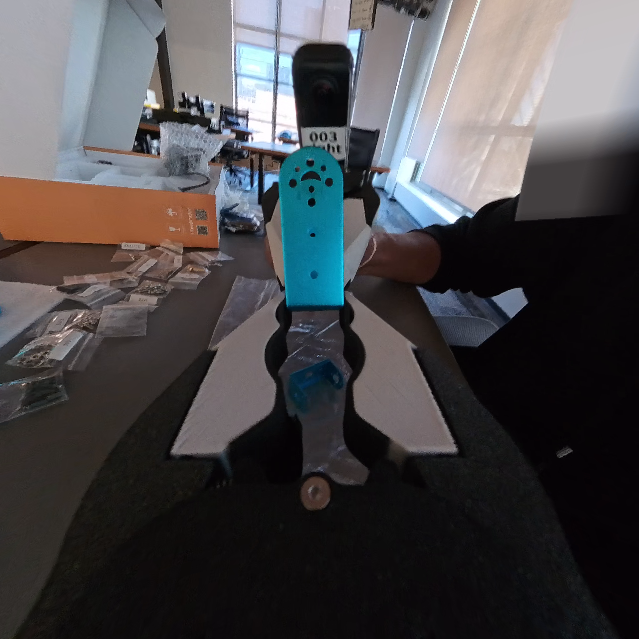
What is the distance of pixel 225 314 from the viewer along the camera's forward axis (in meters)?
0.316

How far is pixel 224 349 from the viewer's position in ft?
0.306

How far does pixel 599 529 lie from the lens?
216mm

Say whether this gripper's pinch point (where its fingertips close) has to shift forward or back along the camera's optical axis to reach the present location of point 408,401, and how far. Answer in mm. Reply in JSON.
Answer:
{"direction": "back", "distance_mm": 78}

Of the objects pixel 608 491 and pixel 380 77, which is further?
pixel 380 77

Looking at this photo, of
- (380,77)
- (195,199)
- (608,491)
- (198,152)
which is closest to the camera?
(608,491)

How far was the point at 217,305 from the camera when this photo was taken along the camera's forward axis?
33.2 cm

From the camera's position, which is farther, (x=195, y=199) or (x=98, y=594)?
(x=195, y=199)

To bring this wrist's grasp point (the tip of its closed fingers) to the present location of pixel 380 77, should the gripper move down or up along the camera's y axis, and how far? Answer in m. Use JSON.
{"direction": "up", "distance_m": 4.003}

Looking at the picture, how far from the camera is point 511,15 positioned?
2.534m

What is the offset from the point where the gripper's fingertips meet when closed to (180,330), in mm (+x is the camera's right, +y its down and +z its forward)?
(-148, 27, 131)

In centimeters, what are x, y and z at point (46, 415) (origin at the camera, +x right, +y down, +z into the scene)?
(-19.7, 6.9, 19.3)

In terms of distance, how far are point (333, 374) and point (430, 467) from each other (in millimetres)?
195

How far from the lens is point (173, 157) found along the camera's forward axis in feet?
1.845

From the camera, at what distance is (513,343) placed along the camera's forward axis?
328 mm

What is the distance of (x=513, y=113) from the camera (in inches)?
96.60

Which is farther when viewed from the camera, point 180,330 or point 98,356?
point 180,330

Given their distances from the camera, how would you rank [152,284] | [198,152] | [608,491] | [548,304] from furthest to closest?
[198,152] → [152,284] → [548,304] → [608,491]

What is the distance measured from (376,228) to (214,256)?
454 millimetres

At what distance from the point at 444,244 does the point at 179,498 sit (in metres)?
0.439

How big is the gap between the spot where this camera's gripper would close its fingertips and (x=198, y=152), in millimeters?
607

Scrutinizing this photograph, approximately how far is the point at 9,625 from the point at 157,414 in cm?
15.3

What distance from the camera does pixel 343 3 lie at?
4157mm

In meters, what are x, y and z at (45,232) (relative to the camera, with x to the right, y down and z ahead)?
(-0.393, -0.124, 0.385)

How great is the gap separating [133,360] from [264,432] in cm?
23.4

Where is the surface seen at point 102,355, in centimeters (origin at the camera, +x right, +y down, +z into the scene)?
(-19.7, 3.2, 24.3)

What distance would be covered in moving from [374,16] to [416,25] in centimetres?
331.7
